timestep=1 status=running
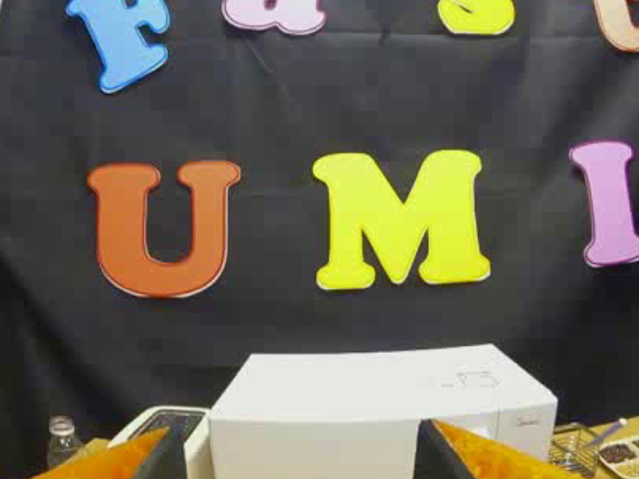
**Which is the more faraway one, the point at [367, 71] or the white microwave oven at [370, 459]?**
point at [367, 71]

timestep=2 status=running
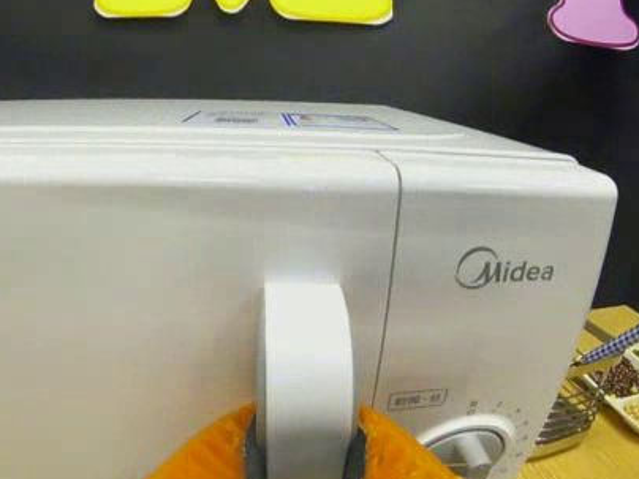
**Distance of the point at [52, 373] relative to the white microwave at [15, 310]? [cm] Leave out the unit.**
2.2

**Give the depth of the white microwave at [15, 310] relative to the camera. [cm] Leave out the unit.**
11.0

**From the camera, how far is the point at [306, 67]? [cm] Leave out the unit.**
52.0

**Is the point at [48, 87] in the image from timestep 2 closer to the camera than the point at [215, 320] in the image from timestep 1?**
Yes

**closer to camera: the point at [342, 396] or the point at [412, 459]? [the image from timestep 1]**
point at [412, 459]

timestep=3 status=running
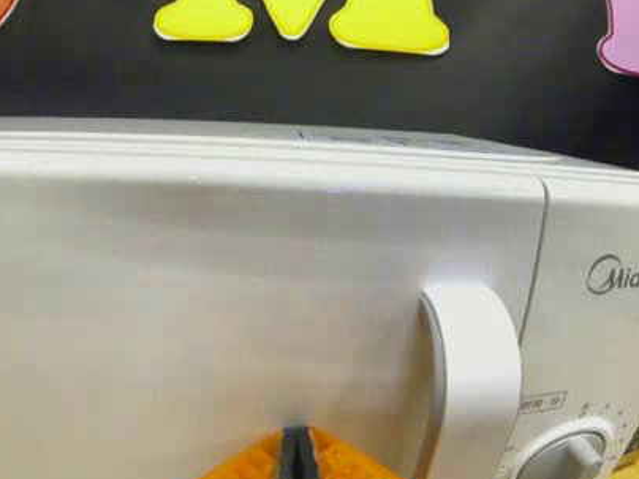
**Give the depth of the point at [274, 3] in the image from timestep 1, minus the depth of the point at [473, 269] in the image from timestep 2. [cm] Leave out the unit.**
83.1

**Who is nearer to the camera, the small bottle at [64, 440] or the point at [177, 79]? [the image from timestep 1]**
small bottle at [64, 440]

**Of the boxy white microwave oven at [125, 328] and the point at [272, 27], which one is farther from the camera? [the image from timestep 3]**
point at [272, 27]

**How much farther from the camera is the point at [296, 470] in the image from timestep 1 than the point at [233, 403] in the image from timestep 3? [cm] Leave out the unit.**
37.4

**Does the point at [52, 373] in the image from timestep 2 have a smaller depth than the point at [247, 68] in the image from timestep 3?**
Yes

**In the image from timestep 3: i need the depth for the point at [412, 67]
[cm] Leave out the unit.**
53.5

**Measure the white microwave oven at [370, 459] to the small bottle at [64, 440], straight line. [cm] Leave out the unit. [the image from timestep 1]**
33.8

